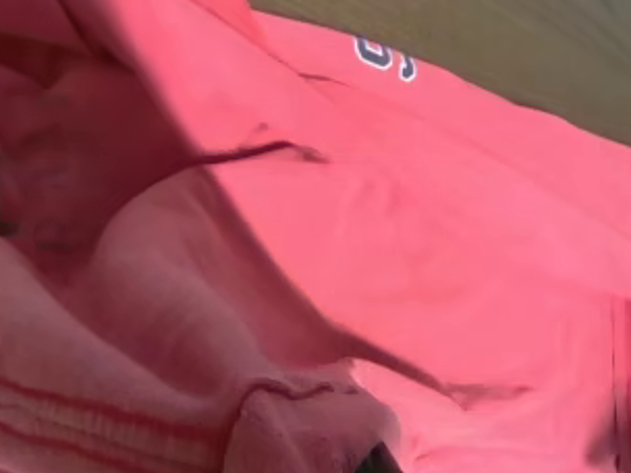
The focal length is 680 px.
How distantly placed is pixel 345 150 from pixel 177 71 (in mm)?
117

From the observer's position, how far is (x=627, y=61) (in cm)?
61.5

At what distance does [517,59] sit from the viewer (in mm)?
520

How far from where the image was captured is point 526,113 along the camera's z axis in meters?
0.491

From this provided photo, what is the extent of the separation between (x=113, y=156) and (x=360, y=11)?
19.7 centimetres

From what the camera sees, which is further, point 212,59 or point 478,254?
point 478,254

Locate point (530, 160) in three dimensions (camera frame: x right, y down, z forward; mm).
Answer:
(161, -57, 500)

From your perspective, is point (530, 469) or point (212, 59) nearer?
point (212, 59)

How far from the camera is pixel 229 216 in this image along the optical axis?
0.352 meters

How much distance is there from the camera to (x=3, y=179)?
0.935ft

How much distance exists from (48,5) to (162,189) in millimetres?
95

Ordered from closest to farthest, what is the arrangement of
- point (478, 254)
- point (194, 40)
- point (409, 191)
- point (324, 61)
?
point (194, 40), point (324, 61), point (409, 191), point (478, 254)

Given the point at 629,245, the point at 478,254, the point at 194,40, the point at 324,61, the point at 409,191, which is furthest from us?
the point at 629,245

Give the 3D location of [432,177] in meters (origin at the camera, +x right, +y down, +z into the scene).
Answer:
(0.077, -0.039, 0.442)

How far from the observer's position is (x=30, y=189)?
29.3 cm

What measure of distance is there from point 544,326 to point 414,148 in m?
0.185

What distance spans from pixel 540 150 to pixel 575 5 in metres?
0.161

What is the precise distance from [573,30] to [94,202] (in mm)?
445

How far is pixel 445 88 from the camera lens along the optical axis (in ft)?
1.452

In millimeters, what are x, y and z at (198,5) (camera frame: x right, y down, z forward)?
(-58, -115, 336)

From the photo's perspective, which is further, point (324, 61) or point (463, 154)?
point (463, 154)

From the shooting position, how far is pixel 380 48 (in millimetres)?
409

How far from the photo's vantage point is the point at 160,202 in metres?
0.329
